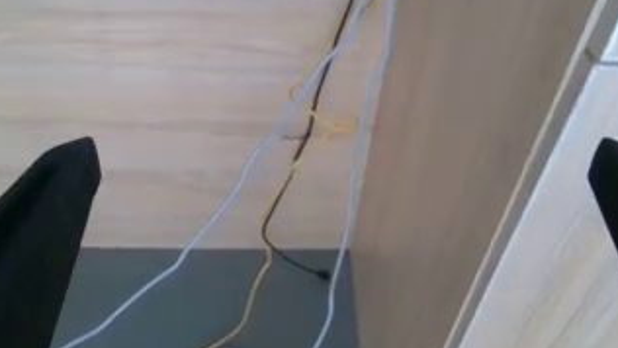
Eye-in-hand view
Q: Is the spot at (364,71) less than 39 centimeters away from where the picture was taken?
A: No
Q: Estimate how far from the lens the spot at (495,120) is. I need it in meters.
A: Somewhere near 0.519 meters.
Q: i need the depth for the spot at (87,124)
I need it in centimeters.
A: 101.3 centimeters.
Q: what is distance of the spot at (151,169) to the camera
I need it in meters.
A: 1.075 meters.
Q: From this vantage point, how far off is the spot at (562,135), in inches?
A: Somewhere near 16.2 inches.
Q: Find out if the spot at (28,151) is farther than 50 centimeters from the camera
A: Yes
